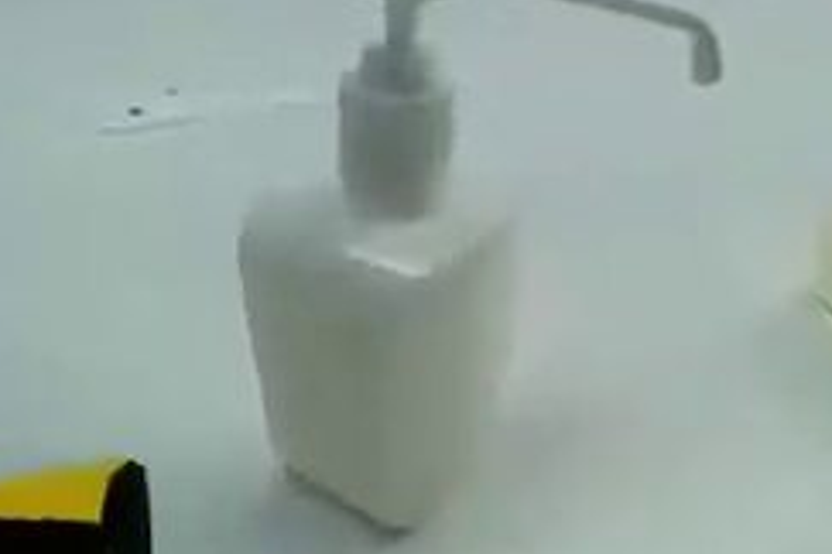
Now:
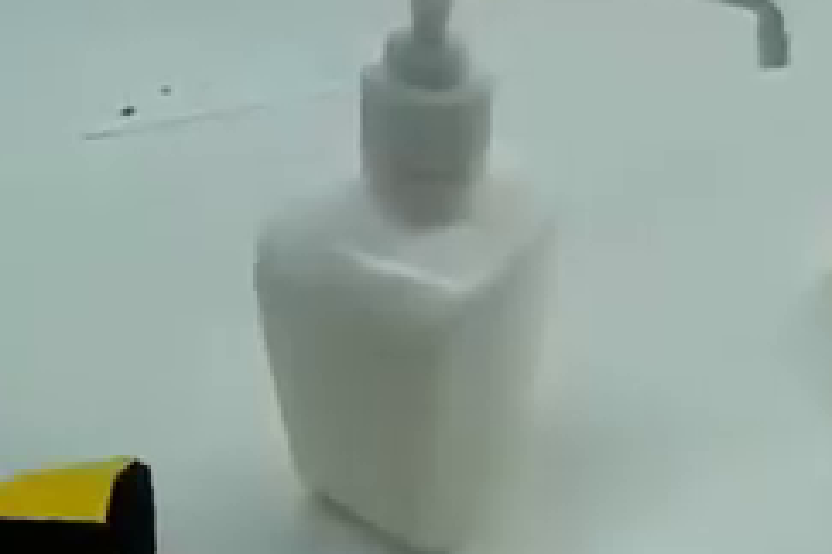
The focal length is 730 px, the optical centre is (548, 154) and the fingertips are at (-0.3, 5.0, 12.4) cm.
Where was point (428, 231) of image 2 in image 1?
[395, 223]
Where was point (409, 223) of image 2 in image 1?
[378, 216]
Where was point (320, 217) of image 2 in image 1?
[298, 207]
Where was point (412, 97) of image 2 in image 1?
[382, 101]
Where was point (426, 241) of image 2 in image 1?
[393, 232]
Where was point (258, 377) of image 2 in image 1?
[241, 357]
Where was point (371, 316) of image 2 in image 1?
[341, 300]
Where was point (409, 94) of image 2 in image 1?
[379, 98]
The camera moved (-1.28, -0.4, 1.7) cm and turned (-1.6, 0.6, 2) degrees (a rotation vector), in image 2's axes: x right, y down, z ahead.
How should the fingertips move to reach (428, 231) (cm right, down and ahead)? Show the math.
Same point in image 1: (395, 223)
Lens distortion: small
With the camera's turn undone = (395, 223) rotated by (1.6, -0.6, -2) degrees = (390, 208)
Shift in x = 390 - 428 = -38 px
Pixels from centre = 390 - 548 = -158 px
Depth = (focal length * move right - pixels from centre * move ahead) / shift = (730 * (-1.28) - (-158) * 1.7) / (-38) = (-934.4 - (-268.6)) / (-38) = -665.8 / (-38) = 17.5 cm
Right of the camera = (x - centre x) * depth / focal length = (428 - 548) * 17.5 / 730 = -2.9 cm
Down from the camera = (y - centre y) * depth / focal length = (231 - 154) * 17.5 / 730 = 1.8 cm
From the fingertips = (right, down, depth) - fingertips = (-2.9, 1.8, 17.5) - (-0.3, 5.0, 12.4) = (-2.6, -3.2, 5.1) cm
Between the fingers? no
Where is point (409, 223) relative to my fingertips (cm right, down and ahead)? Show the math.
Same point in image 1: (378, 216)
Lens distortion: small
With the camera's turn undone = (378, 216) rotated by (1.6, -0.6, -2) degrees = (372, 202)
Shift in x = 372 - 409 = -37 px
Pixels from centre = 372 - 548 = -176 px
Depth = (focal length * move right - pixels from centre * move ahead) / shift = (730 * (-1.28) - (-176) * 1.7) / (-37) = (-934.4 - (-299.2)) / (-37) = -635.2 / (-37) = 17.2 cm
Right of the camera = (x - centre x) * depth / focal length = (409 - 548) * 17.2 / 730 = -3.3 cm
Down from the camera = (y - centre y) * depth / focal length = (223 - 154) * 17.2 / 730 = 1.6 cm
From the fingertips = (right, down, depth) - fingertips = (-3.3, 1.6, 17.2) - (-0.3, 5.0, 12.4) = (-3.0, -3.4, 4.8) cm
Between the fingers? no
